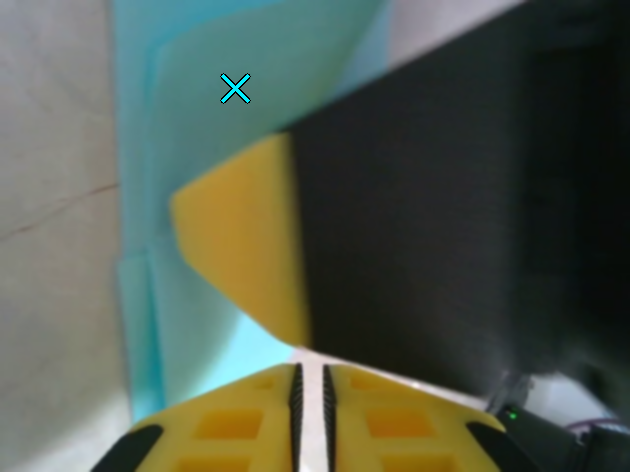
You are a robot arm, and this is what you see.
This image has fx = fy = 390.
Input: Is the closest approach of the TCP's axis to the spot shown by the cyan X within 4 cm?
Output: no
